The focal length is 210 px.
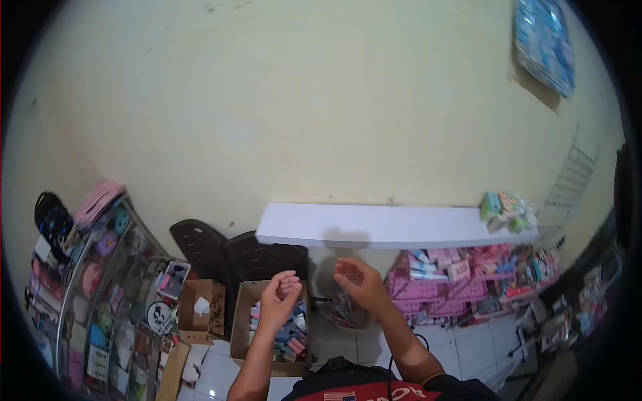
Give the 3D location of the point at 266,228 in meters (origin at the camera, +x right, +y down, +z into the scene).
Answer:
(-0.168, 0.110, 0.669)

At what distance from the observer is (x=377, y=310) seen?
1.143 ft

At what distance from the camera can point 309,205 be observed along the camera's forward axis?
0.715 meters

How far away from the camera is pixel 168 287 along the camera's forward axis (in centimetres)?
106.1

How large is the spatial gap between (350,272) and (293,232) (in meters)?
0.259

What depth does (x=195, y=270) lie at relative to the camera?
46.03 inches

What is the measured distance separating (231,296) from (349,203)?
942 millimetres

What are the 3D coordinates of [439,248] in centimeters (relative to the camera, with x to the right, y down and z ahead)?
(50.5, 21.7, 71.9)

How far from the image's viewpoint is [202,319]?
34.02 inches

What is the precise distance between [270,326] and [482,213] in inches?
31.11

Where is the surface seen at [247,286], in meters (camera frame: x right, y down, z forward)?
(-0.326, 0.427, 0.868)

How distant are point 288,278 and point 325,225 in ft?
0.869

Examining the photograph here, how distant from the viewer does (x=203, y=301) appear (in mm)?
958

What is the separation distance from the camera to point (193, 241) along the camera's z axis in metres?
1.018

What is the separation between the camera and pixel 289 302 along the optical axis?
0.382 metres

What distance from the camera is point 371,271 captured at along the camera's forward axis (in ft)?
1.260
